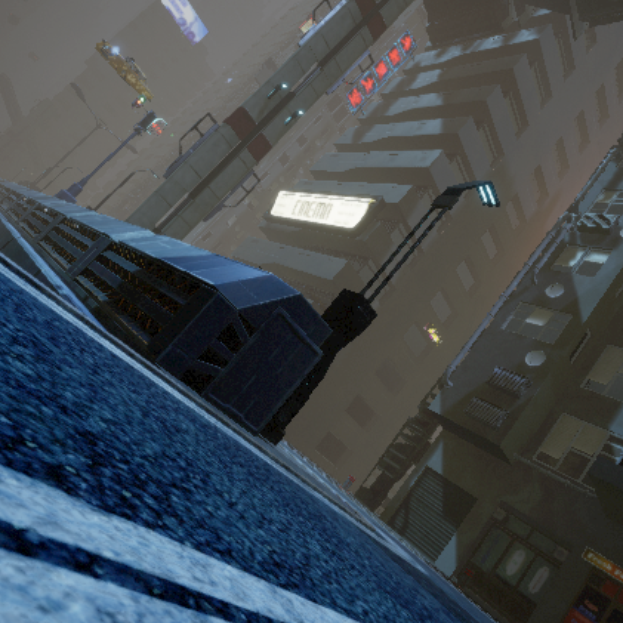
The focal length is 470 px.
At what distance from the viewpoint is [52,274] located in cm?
1042

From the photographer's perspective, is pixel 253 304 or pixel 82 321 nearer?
pixel 82 321

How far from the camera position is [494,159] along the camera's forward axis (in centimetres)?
3154

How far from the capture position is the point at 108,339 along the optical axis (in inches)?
175

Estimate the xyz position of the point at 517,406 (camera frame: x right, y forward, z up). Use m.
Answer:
(6.53, 14.33, -3.02)

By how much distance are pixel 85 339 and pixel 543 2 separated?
33.8 m

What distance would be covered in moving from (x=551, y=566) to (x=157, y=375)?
13.2 metres

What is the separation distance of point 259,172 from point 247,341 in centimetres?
4782

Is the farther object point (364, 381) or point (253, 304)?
point (364, 381)

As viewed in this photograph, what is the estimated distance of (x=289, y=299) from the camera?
22.5 feet

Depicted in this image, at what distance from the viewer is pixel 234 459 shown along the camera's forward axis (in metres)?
3.09

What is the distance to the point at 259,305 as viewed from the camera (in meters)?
6.60

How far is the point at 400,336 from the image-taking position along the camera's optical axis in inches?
1176

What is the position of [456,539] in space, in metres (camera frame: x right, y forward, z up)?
(4.60, 14.11, -7.24)

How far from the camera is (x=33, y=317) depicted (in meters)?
2.51

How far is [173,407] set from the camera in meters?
3.27

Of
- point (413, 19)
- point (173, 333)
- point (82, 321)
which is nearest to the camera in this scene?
point (82, 321)

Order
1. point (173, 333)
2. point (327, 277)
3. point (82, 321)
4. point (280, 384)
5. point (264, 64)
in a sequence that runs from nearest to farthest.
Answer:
point (82, 321) → point (173, 333) → point (280, 384) → point (327, 277) → point (264, 64)

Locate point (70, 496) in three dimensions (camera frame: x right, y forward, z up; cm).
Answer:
(-46, 92, -36)

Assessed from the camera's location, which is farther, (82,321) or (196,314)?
(196,314)

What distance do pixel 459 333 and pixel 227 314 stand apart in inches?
1157

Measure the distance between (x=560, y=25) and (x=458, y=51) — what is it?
700 centimetres

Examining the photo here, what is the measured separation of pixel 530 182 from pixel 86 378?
38.1 m
